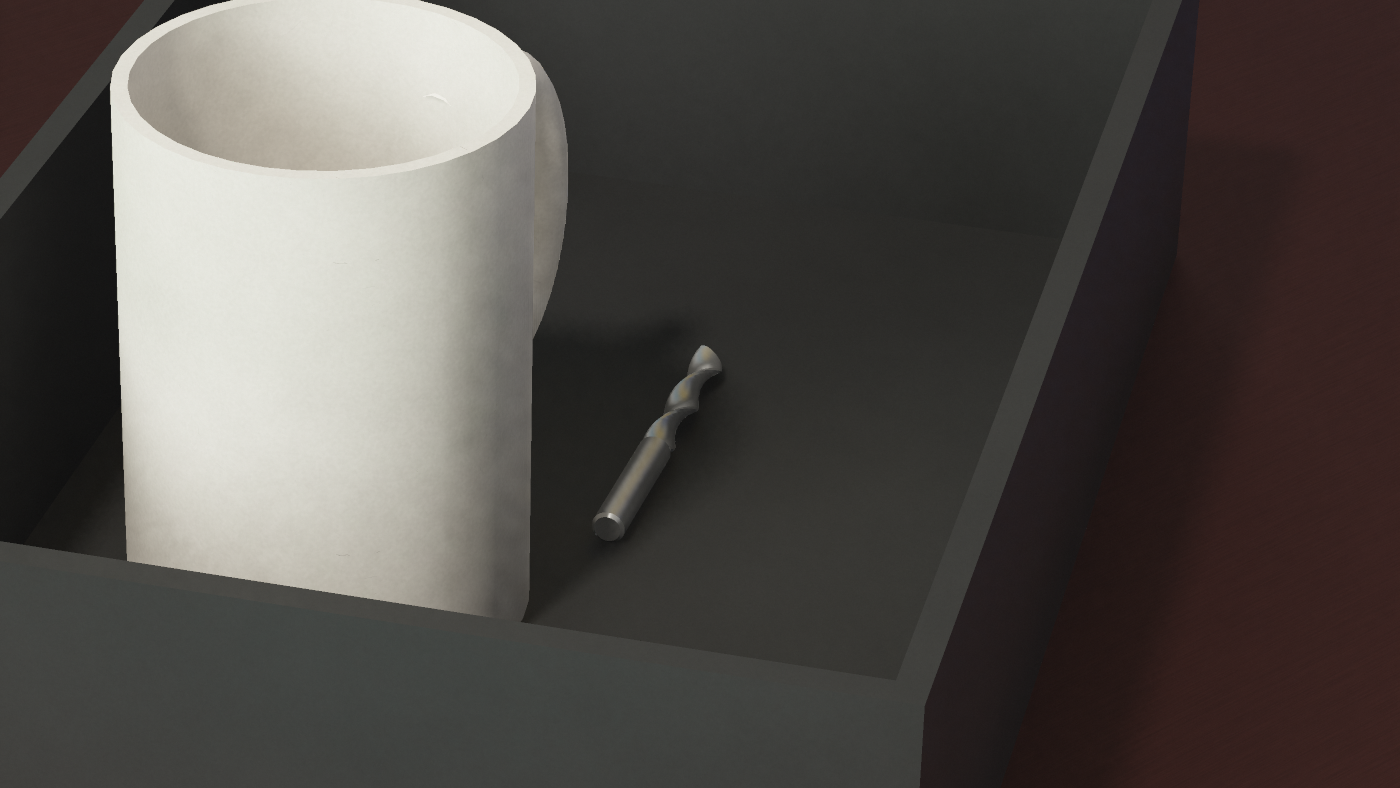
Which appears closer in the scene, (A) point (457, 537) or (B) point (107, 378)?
(A) point (457, 537)

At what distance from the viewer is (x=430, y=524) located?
2.840 feet

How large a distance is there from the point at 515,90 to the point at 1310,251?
9.65 inches

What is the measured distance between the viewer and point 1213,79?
111.7cm

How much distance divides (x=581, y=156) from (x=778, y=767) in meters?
0.318

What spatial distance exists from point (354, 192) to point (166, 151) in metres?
0.034

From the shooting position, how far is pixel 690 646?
896mm

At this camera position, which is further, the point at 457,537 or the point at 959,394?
the point at 959,394

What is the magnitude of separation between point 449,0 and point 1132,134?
0.616 ft

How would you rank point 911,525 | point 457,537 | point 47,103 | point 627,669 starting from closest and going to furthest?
point 627,669, point 457,537, point 911,525, point 47,103

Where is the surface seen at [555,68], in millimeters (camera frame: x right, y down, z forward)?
(-31, -71, 1049)

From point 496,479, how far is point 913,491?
0.107 metres

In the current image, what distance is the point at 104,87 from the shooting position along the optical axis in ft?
3.048

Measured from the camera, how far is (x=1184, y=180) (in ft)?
3.518

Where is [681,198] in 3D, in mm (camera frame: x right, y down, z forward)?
(-4, -43, 1051)

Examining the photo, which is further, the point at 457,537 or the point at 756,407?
the point at 756,407

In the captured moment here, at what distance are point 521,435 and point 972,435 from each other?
122mm

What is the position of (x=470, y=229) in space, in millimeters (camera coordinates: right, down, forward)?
(-40, -29, 842)

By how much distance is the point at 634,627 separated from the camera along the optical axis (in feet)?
2.956

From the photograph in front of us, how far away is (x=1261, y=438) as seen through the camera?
0.974m

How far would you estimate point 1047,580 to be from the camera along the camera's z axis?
890mm

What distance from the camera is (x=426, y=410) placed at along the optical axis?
2.799 feet

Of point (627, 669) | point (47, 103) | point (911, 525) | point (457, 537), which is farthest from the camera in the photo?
point (47, 103)
